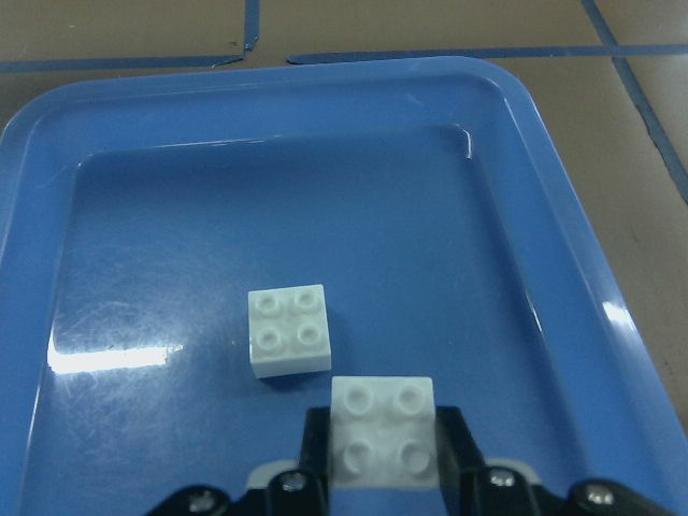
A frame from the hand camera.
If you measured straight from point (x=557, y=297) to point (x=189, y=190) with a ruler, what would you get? 0.188 m
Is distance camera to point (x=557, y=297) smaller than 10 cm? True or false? false
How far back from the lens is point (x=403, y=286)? 0.237 m
